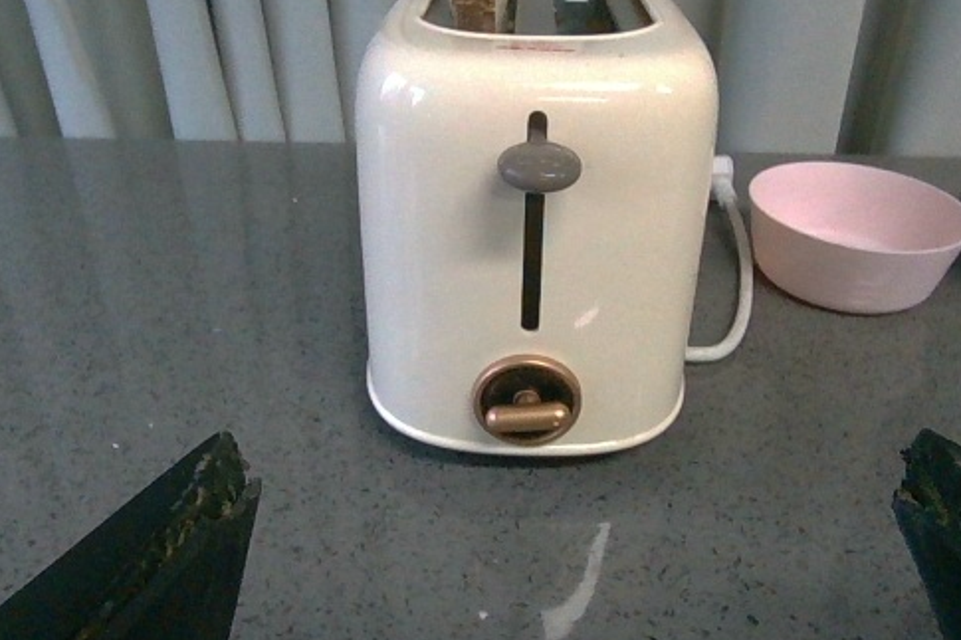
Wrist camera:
**what is distance of the toaster at 533,157 to the camera
[centimetres] No need to be exact. Digits only.**
22

